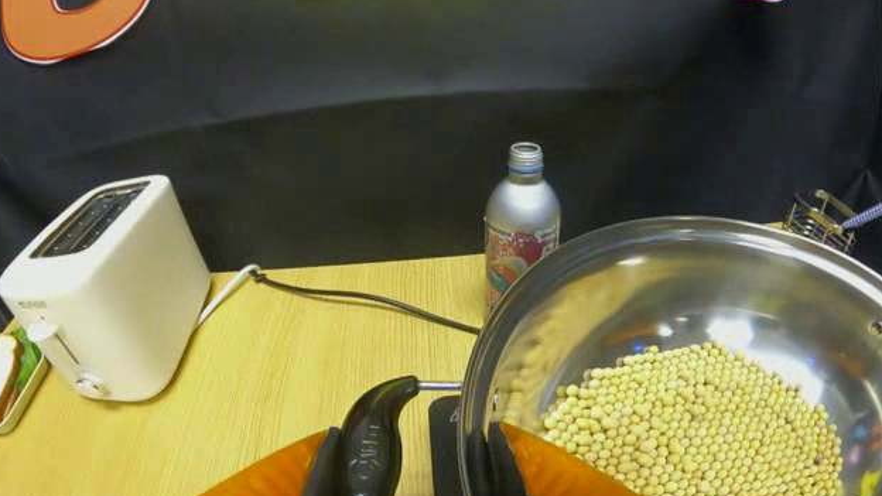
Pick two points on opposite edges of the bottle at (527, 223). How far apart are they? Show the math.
True span ≈ 5.9 cm
Opposite edges: (484, 223), (560, 223)
Apparent span = 560 − 484 = 76 px
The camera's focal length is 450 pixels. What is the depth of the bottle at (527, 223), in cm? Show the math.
Distance = focal length × true span / apparent span = 450 × 5.9 / 76 = 34.9 cm
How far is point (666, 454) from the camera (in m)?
0.175
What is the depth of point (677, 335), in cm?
22.8
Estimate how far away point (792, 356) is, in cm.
20.0
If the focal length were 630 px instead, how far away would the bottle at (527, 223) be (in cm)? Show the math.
Distance = focal length × true span / apparent span = 630 × 5.9 / 76 = 48.9 cm
